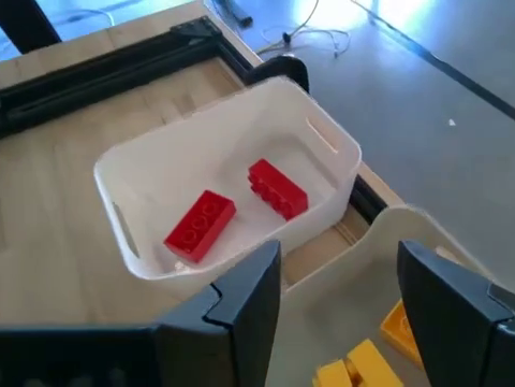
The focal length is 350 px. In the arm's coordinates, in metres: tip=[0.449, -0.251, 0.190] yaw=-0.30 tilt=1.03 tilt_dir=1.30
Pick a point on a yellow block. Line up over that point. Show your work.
Yellow block: pixel (379, 371)
Where the gripper would land: (336, 369)
Offset right in the image ≈ 0.029 m
Offset up in the image ≈ -0.002 m
Image right, in the arm's axes = (cos(yaw), sin(yaw)) = (cos(-0.30), sin(-0.30)) = (0.955, -0.296)
Image up, in the arm's axes = (-sin(yaw), cos(yaw)) = (0.296, 0.955)
Move = offset right * image right + offset up * image up = 0.029 * (0.955, -0.296) + (-0.002) * (0.296, 0.955) = (0.027, -0.010) m
Goal = tip + move = (0.449, -0.251) + (0.027, -0.010) = (0.476, -0.261) m
Distance to move = sqrt(0.027^2 + (-0.010)^2) = 0.029 m
Lined up already (within 0.02 m)? 0.029 >= 0.02, so no
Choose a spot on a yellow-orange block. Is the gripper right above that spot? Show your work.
Yellow-orange block: pixel (395, 328)
Where the gripper would land: (336, 369)
Offset right in the image ≈ 0.046 m
Offset up in the image ≈ 0.031 m
Image right, in the arm's axes = (cos(yaw), sin(yaw)) = (cos(-0.30), sin(-0.30)) = (0.955, -0.296)
Image up, in the arm's axes = (-sin(yaw), cos(yaw)) = (0.296, 0.955)
Move = offset right * image right + offset up * image up = 0.046 * (0.955, -0.296) + 0.031 * (0.296, 0.955) = (0.053, 0.016) m
Goal = tip + move = (0.449, -0.251) + (0.053, 0.016) = (0.502, -0.235) m
Distance to move = sqrt(0.053^2 + 0.016^2) = 0.055 m
Lined up (within 0.02 m)? 0.055 >= 0.02, so no
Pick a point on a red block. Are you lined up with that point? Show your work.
Red block: pixel (200, 227)
Where the gripper would land: (336, 369)
Offset right in the image ≈ -0.117 m
Offset up in the image ≈ 0.119 m
Image right, in the arm's axes = (cos(yaw), sin(yaw)) = (cos(-0.30), sin(-0.30)) = (0.955, -0.296)
Image up, in the arm's axes = (-sin(yaw), cos(yaw)) = (0.296, 0.955)
Move = offset right * image right + offset up * image up = -0.117 * (0.955, -0.296) + 0.119 * (0.296, 0.955) = (-0.077, 0.148) m
Goal = tip + move = (0.449, -0.251) + (-0.077, 0.148) = (0.372, -0.103) m
Distance to move = sqrt((-0.077)^2 + 0.148^2) = 0.167 m
Lined up (within 0.02 m)? 0.167 >= 0.02, so no
